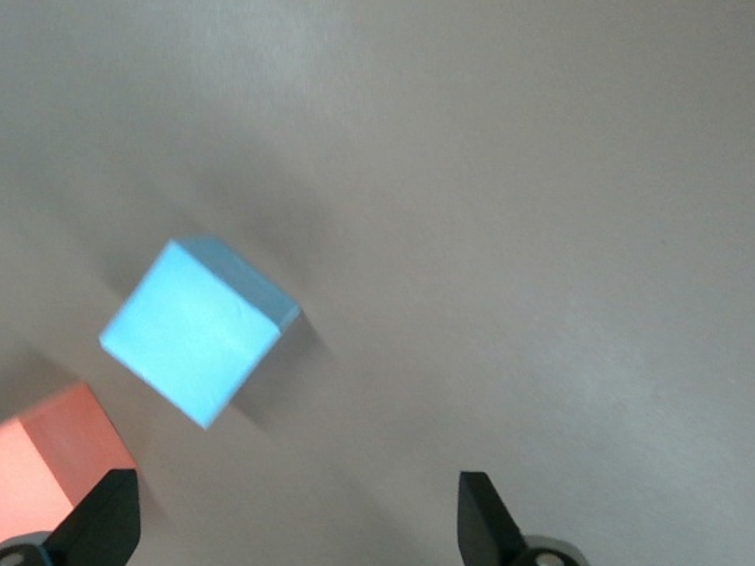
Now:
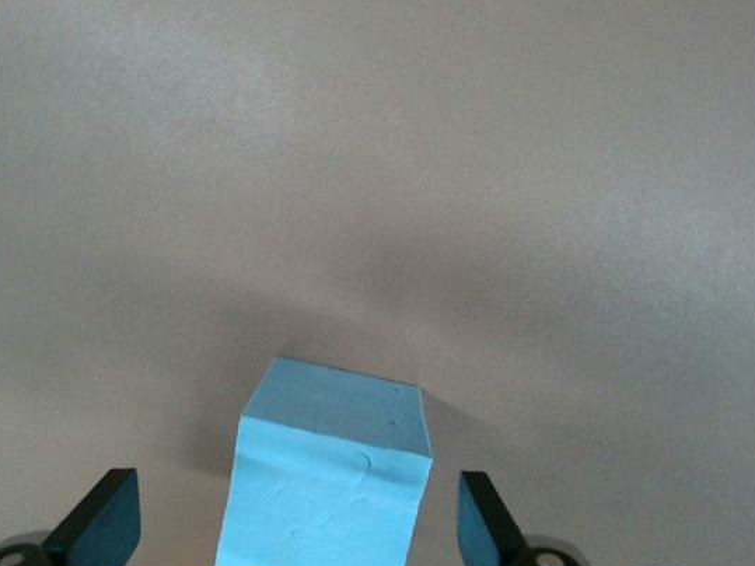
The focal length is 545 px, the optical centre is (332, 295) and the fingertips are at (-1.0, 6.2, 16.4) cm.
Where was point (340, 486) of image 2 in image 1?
[213, 323]
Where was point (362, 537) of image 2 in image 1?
[211, 365]
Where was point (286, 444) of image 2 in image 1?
[193, 278]
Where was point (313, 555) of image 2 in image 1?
[172, 362]
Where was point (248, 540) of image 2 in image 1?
[132, 329]
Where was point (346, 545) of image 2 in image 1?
[198, 366]
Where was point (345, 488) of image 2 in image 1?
[216, 325]
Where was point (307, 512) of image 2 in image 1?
[183, 328]
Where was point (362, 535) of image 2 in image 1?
[212, 364]
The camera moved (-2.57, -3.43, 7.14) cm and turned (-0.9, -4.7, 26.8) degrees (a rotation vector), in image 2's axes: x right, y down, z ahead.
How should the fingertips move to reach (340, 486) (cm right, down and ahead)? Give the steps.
In image 1: (213, 323)
Lens distortion: small
Without the rotation = (213, 323) rotated by (0.9, 4.7, -26.8) degrees = (281, 354)
Disparity in y = 354 - 486 = -132 px
Pixels from centre = 354 - 295 = 59 px
Depth = (focal length * move down - pixels from centre * move ahead) / disparity = (545 * (-3.43) - 59 * 7.14) / (-132) = (-1869.35 - 421.26) / (-132) = -2290.61 / (-132) = 17.4 cm
Right of the camera = (x - centre x) * depth / focal length = (340 - 332) * 17.4 / 545 = 0.3 cm
Down from the camera = (y - centre y) * depth / focal length = (486 - 295) * 17.4 / 545 = 6.1 cm
Offset = (right, down, depth) - fingertips = (0.3, 6.1, 17.4) - (-1.0, 6.2, 16.4) = (1.3, -0.1, 1.0) cm
Would the fingertips close on that exact spot? maybe
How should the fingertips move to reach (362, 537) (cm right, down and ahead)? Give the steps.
In image 1: (211, 365)
Lens distortion: small
Without the rotation = (211, 365) rotated by (0.9, 4.7, -26.8) degrees = (298, 392)
Disparity in y = 392 - 537 = -145 px
Pixels from centre = 392 - 295 = 97 px
Depth = (focal length * move down - pixels from centre * move ahead) / disparity = (545 * (-3.43) - 97 * 7.14) / (-145) = (-1869.35 - 692.58) / (-145) = -2561.93 / (-145) = 17.7 cm
Right of the camera = (x - centre x) * depth / focal length = (362 - 332) * 17.7 / 545 = 1.0 cm
Down from the camera = (y - centre y) * depth / focal length = (537 - 295) * 17.7 / 545 = 7.9 cm
Offset = (right, down, depth) - fingertips = (1.0, 7.9, 17.7) - (-1.0, 6.2, 16.4) = (2.0, 1.7, 1.3) cm
Would the fingertips close on that exact spot? no
